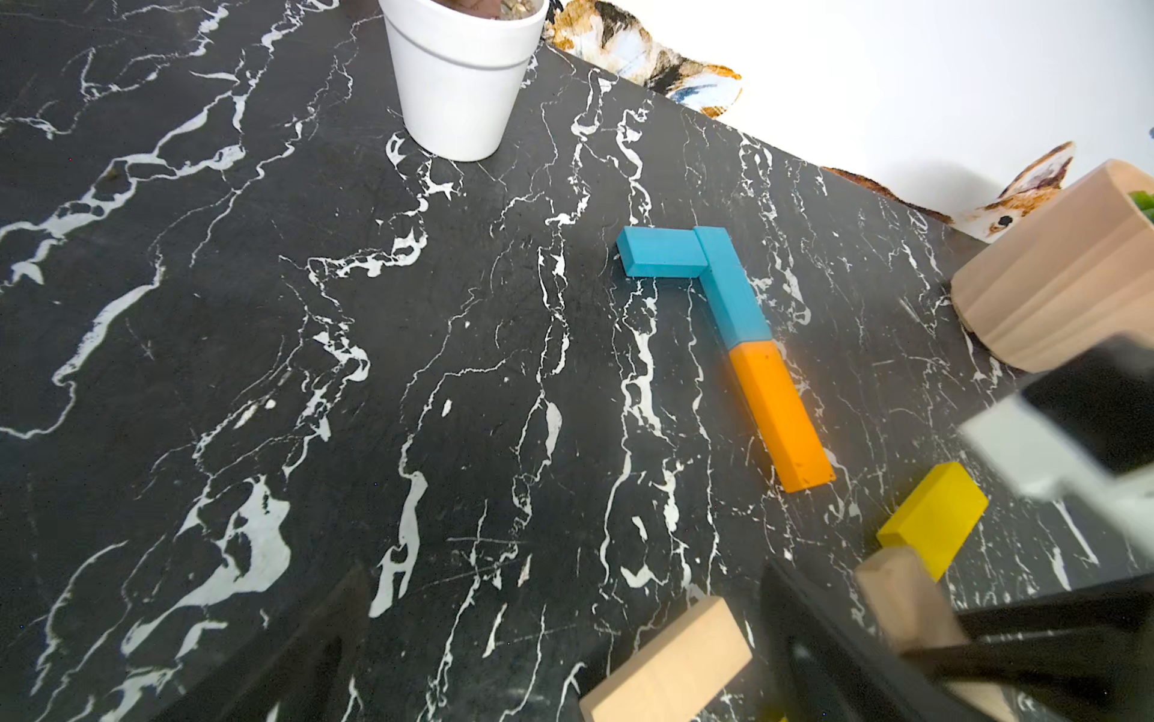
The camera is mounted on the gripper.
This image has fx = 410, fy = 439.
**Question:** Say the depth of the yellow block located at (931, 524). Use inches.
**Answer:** 9.4 in

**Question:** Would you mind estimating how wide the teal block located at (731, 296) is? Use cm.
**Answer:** 3.1 cm

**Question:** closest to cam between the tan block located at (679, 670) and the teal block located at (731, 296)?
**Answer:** The tan block

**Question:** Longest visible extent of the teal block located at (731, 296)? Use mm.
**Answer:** 86 mm

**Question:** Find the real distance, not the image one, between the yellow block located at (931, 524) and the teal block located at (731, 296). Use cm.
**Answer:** 17.0 cm

